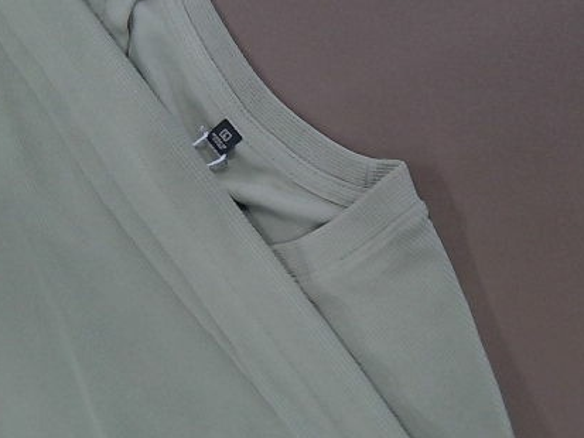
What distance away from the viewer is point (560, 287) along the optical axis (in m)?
0.28

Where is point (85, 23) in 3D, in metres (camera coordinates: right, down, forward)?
(-0.110, -0.105, 0.351)

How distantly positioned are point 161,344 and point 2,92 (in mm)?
171

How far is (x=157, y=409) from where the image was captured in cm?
36.0

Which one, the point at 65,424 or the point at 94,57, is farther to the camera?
the point at 65,424

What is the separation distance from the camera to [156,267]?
0.35 meters

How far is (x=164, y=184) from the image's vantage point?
1.113ft

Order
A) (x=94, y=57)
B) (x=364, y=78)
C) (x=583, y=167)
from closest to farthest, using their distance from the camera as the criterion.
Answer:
(x=583, y=167) < (x=364, y=78) < (x=94, y=57)

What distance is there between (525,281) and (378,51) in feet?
0.40

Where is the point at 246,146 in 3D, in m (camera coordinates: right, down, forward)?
(-0.022, -0.036, 0.323)

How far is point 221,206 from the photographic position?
1.081 ft

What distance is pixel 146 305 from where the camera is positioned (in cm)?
35.6

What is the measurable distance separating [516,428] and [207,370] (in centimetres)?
15.5

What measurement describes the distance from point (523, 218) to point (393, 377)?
0.10m

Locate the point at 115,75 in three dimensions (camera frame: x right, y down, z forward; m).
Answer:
(-0.092, -0.075, 0.344)

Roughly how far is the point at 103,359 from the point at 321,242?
0.480ft

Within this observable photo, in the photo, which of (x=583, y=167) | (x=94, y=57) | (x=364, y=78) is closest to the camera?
(x=583, y=167)

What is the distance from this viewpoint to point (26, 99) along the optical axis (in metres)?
0.37

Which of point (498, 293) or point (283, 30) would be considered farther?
point (283, 30)

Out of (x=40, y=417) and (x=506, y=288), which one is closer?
(x=506, y=288)

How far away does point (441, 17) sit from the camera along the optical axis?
28.5 cm

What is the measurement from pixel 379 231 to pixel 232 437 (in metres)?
0.14

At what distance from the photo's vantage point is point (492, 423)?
29.0 cm
